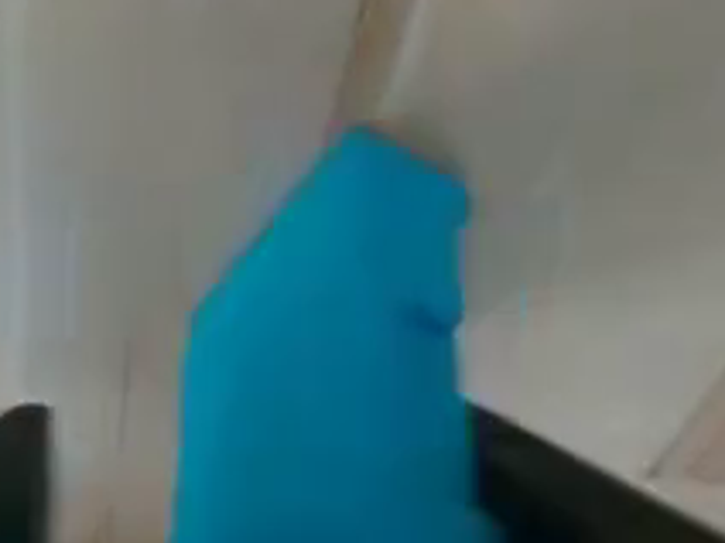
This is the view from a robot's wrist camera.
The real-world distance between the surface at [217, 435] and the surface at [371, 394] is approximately 2.0 cm.
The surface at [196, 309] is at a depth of 13.3 cm.
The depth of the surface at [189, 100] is 11.2 cm.
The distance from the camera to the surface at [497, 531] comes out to 9.1 cm.
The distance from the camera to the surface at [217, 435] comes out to 10.5 cm.
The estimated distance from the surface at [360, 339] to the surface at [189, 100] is 3.3 cm.
